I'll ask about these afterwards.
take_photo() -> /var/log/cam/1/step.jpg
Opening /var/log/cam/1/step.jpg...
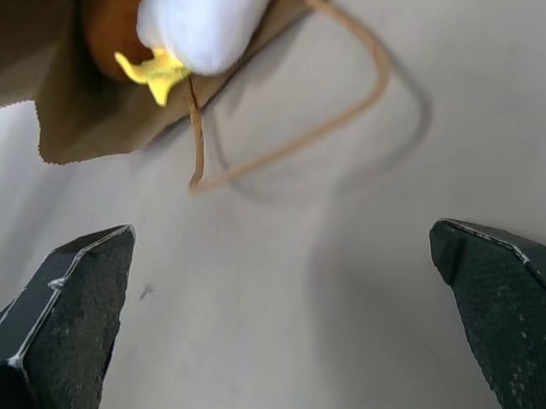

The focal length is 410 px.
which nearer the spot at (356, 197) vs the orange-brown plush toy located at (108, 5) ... spot at (356, 197)
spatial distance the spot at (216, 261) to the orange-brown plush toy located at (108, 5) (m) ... 0.136
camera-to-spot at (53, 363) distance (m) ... 0.060
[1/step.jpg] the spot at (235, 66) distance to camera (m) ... 0.188
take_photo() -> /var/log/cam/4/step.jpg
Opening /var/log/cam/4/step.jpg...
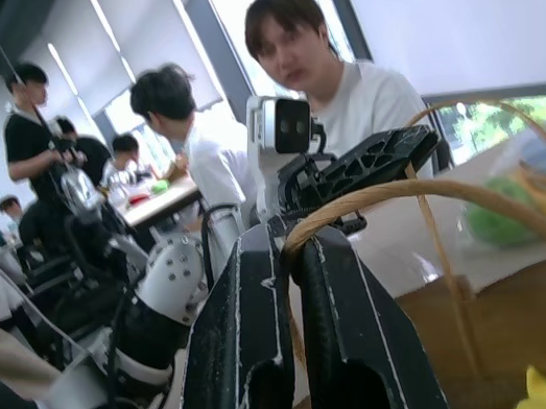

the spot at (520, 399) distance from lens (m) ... 0.251
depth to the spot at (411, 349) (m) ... 0.064
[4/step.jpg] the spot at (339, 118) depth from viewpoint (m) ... 0.942
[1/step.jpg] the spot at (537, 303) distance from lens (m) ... 0.069
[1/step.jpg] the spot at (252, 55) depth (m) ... 0.188
